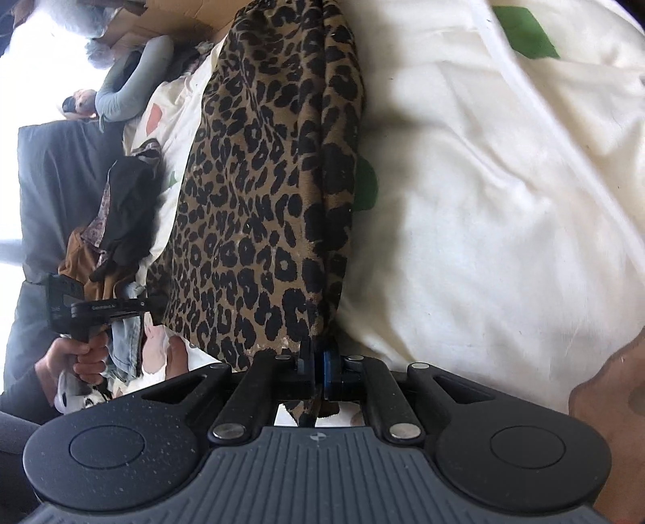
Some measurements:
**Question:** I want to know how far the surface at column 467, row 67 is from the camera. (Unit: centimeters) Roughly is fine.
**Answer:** 11 cm

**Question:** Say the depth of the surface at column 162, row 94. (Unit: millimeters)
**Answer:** 521 mm

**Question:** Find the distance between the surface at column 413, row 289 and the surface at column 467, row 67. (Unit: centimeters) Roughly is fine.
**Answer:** 12 cm

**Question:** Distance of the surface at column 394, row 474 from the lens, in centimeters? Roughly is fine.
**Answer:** 4 cm

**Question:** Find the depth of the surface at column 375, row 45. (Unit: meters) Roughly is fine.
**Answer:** 0.15 m

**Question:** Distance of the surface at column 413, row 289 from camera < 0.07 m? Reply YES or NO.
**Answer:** NO

